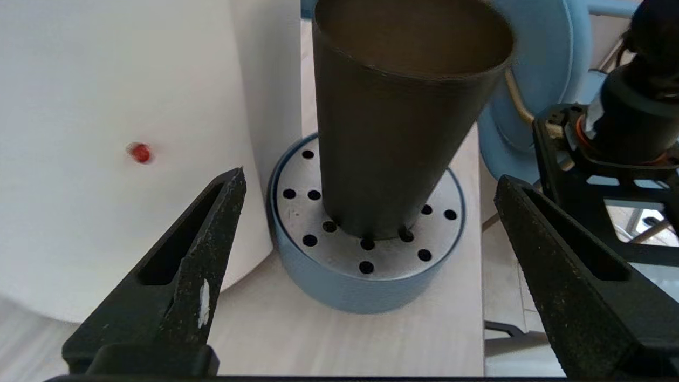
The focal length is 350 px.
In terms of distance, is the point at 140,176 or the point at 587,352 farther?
the point at 140,176

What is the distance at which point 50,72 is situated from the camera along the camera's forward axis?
0.282ft

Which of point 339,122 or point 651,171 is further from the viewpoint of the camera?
point 651,171

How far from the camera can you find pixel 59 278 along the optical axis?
152mm

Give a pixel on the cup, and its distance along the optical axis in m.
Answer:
(395, 114), 0.121 m

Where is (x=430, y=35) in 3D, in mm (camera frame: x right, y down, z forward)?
(41, -71, 160)

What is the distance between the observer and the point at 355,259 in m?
0.191

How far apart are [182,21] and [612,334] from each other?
0.127 m

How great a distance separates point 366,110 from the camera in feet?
0.408

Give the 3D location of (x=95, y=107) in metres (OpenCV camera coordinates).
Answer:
(-0.067, -0.023, 0.097)

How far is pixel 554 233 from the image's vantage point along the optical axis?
91mm

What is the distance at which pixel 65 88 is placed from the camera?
90 millimetres

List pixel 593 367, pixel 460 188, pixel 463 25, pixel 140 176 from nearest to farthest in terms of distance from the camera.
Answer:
pixel 593 367 → pixel 140 176 → pixel 463 25 → pixel 460 188

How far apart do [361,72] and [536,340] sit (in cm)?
80.9

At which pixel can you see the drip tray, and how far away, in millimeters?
(338, 290), 197 millimeters

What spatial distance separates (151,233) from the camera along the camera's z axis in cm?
14.2

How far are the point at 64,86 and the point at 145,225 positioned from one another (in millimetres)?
63

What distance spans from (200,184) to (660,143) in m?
0.418

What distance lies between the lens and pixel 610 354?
7.0cm
